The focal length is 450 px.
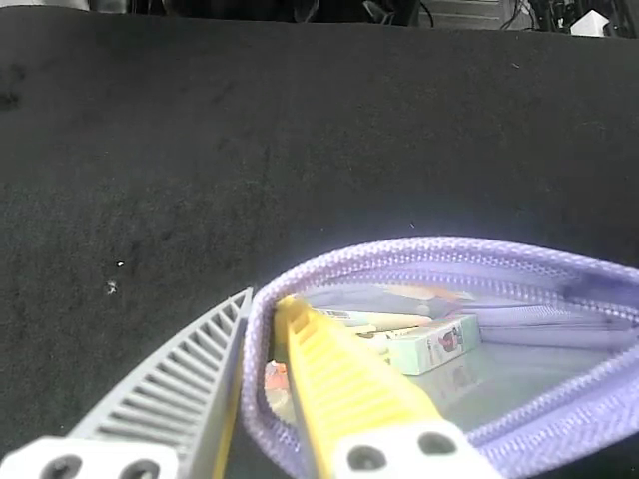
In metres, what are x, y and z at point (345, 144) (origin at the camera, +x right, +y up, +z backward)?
(0.026, 0.063, -0.319)

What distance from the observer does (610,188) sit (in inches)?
11.73

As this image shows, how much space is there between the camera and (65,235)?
0.31 m

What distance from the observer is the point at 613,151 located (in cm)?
30.6

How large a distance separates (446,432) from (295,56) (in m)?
0.32

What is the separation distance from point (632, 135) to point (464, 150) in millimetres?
113

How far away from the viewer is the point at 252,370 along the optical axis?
113 millimetres

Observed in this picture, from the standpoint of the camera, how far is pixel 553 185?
30.2 centimetres

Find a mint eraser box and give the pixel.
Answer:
[434, 344]

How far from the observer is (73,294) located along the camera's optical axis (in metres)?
0.29

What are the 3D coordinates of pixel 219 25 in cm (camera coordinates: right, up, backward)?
(-7.0, 16.3, -35.7)

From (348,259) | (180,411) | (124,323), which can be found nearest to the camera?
(180,411)

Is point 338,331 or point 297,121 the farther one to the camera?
point 297,121

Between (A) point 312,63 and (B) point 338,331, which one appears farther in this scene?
(A) point 312,63

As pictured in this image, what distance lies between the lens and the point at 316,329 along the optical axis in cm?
11.6

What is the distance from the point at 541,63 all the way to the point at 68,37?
1.190 ft

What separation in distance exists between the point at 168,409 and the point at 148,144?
0.27m

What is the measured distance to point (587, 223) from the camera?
29.3 cm
